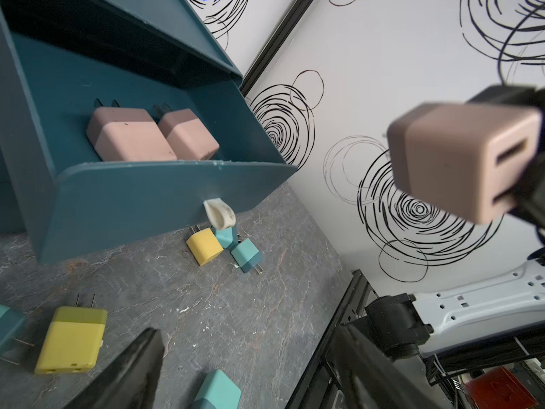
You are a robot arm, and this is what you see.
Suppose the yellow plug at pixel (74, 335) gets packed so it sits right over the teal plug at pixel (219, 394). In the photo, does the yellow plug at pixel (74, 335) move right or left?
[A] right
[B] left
A

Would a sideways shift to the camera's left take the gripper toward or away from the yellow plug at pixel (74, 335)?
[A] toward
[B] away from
A

